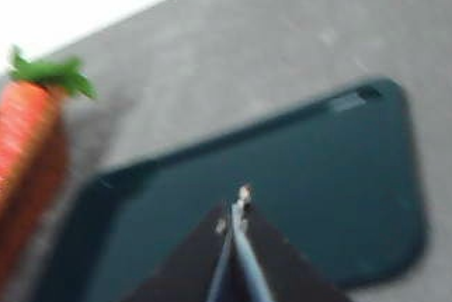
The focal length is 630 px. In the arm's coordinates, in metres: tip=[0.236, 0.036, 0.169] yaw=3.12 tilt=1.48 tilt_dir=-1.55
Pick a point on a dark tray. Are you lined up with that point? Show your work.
Dark tray: pixel (334, 197)
Going straight down, the gripper lands: below the picture
Error right in the picture ~ -0.004 m
Error up in the picture ~ 0.201 m
Picture right, in the arm's axes = (cos(yaw), sin(yaw)) = (cos(3.12), sin(3.12)) = (-1.000, 0.022)
Picture up, in the arm's axes = (-sin(yaw), cos(yaw)) = (-0.022, -1.000)
Move = error right * picture right + error up * picture up = -0.004 * (-1.000, 0.022) + 0.201 * (-0.022, -1.000) = (0.000, -0.201) m
New position = tip + move = (0.236, 0.036) + (0.000, -0.201) = (0.236, -0.165) m
Distance to move = sqrt(0.000**2 + (-0.201)**2) = 0.201 m
Lined up (within 0.02 m)? 0.201 >= 0.02, so no
